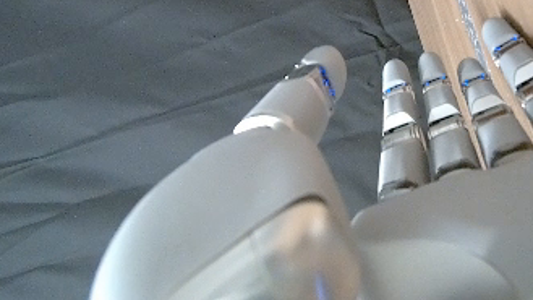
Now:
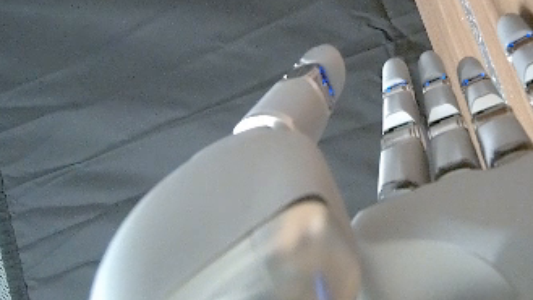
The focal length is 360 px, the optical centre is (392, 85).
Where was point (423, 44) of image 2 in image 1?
[415, 52]
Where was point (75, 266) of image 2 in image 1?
[27, 269]
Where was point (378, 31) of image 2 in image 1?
[370, 37]
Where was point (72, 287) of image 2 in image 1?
[21, 293]
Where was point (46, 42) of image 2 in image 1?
[18, 27]
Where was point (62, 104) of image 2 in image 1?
[29, 93]
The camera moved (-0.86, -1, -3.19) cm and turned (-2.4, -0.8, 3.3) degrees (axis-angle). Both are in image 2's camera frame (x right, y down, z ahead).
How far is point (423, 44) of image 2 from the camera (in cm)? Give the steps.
Same point in image 1: (415, 52)
Lens distortion: small
Corrected for the turn = (415, 52) rotated by (2.4, 0.8, -3.3) degrees = (418, 35)
Disparity in y = 35 - 44 = -9 px, too small to triangulate
Depth by eye ~ 60.4 cm
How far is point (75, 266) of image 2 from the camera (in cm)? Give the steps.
Same point in image 1: (27, 269)
Lens distortion: small, but non-square pixels can throw off triangulation
Depth by eye ~ 63.6 cm
